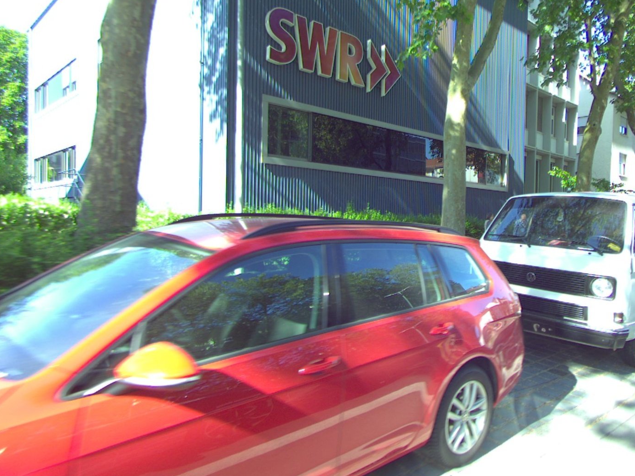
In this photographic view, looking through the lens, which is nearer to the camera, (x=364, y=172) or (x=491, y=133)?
(x=364, y=172)

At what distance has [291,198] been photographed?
1390cm

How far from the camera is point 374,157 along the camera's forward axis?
16.1 metres

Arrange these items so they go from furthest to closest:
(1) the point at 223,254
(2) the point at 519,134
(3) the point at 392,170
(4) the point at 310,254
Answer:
(2) the point at 519,134 → (3) the point at 392,170 → (4) the point at 310,254 → (1) the point at 223,254

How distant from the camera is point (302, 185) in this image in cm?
1417

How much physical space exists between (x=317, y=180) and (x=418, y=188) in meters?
5.00

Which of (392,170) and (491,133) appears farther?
(491,133)

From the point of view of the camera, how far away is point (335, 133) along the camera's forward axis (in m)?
15.1

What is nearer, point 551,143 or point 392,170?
point 392,170

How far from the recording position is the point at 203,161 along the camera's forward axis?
43.9 feet

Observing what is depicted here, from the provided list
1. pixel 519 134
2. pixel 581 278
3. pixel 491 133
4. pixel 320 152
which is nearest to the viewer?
pixel 581 278

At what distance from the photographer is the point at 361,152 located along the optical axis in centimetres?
1572

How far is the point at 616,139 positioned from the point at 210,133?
3442 centimetres

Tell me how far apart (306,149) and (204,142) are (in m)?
3.23

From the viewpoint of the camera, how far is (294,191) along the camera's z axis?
45.8ft

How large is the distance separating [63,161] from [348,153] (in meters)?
16.5

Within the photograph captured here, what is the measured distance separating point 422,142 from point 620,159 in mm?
26912

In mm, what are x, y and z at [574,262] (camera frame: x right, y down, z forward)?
(2638, 238, 4571)

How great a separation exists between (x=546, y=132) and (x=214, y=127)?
22.2 m

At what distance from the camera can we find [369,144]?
52.3ft

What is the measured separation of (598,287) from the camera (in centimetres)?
451

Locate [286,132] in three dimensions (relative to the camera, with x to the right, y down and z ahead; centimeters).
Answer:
(-115, -378, 1705)

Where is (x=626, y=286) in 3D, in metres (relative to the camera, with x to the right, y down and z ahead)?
(2.99, 0.45, 4.30)
